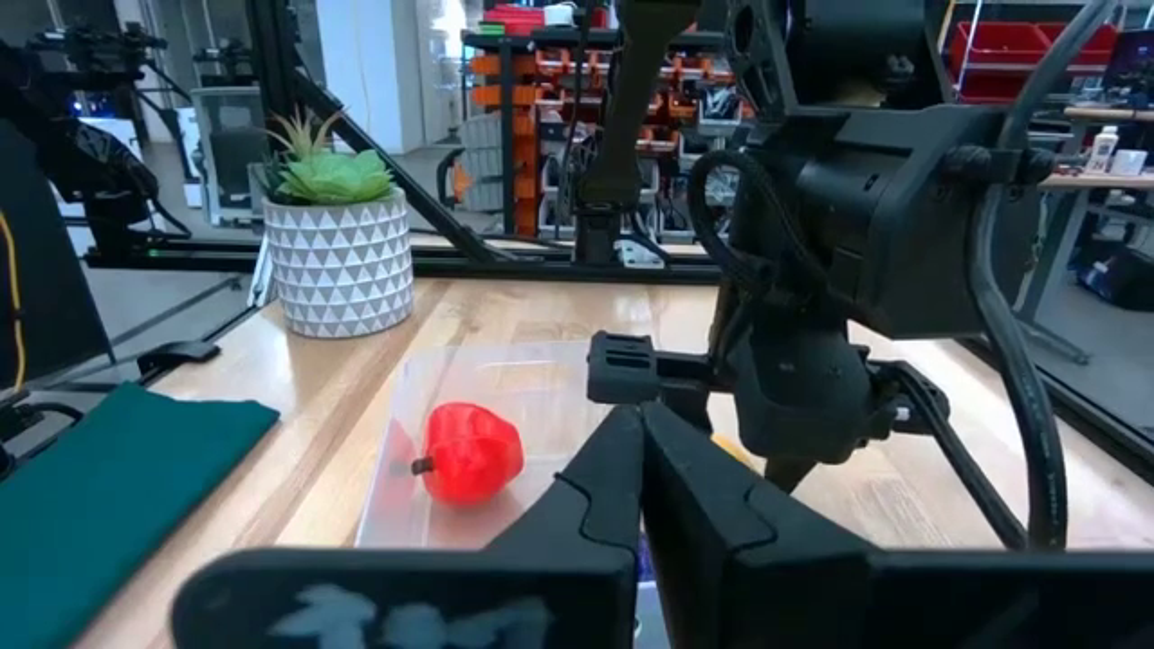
If the white faceted pot at <338, 246> rested centered on top of the red fruit at <471, 462>, would it hide the red fruit at <471, 462> from a camera looking straight down?
yes
The dark green cloth at <98, 498> should sit in the middle of the final image. Trimming is not allowed, only adding canvas: which side, left or right?
left
Would it be a mistake to say the white faceted pot at <338, 246> is bigger than the red fruit at <471, 462>?
no
